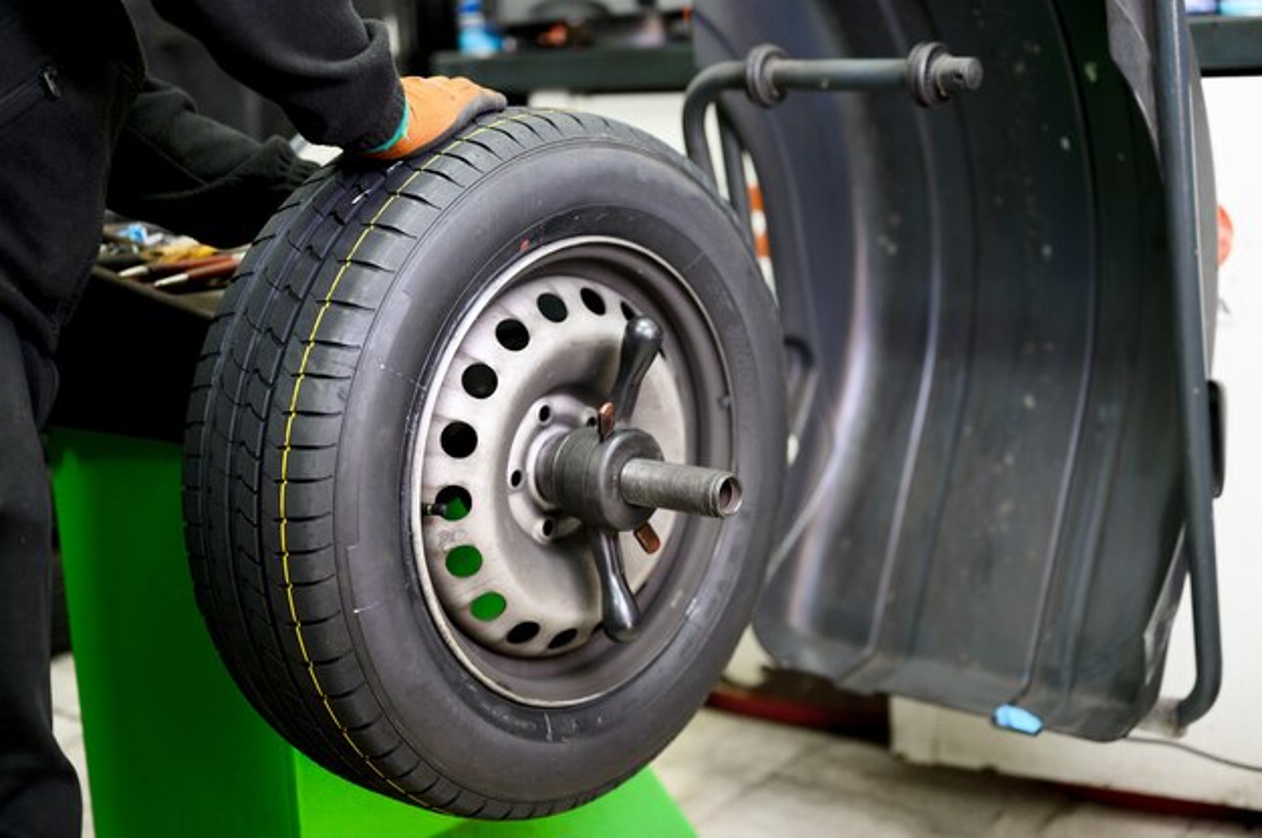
Operator: Give the depth of the orange glove relative to the camera. Answer in a sentence.
Robot: The distance from the camera to the orange glove is 2.22m.
Operator: how far is the orange glove @ [436, 113] from the black tire @ [367, 438] in real life
Answer in a sentence.
Robot: The black tire @ [367, 438] and the orange glove @ [436, 113] are 0.32m apart.
Operator: Where along the depth axis is the metal rod @ [821, 77], counting from the camera? Answer in a sentence.
Robot: The depth of the metal rod @ [821, 77] is 2.68m.
